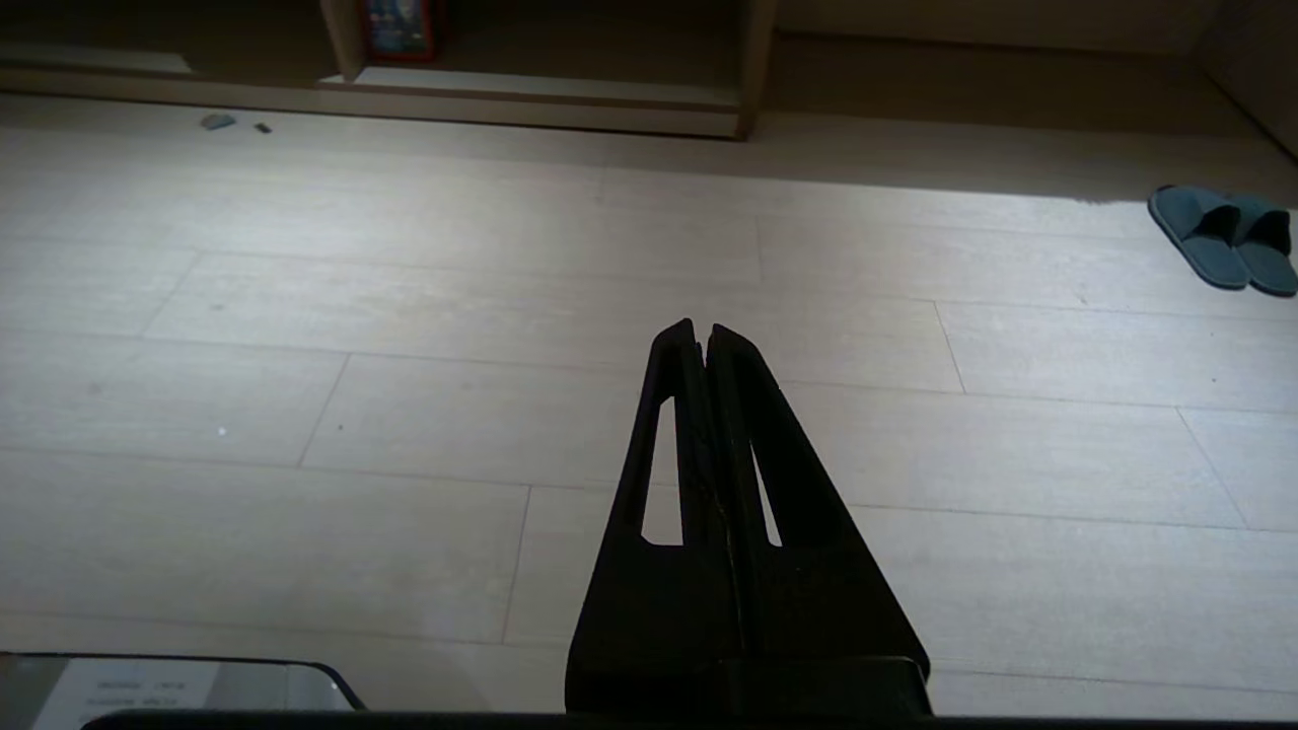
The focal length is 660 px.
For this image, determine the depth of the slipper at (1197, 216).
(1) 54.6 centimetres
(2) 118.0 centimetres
(2) 118.0 centimetres
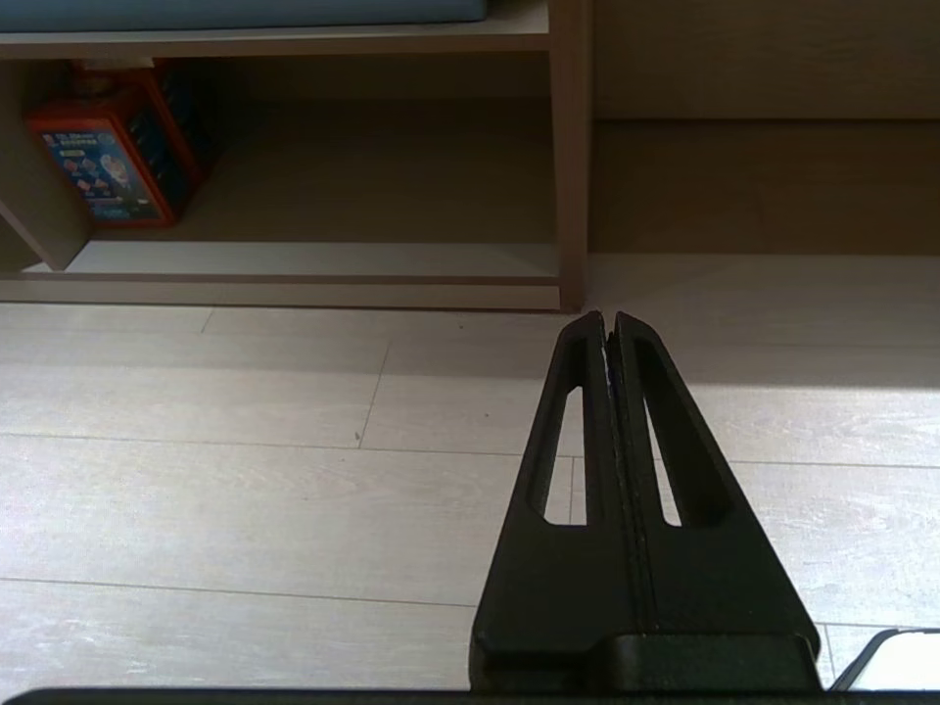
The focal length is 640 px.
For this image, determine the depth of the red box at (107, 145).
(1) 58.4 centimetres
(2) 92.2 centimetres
(2) 92.2 centimetres
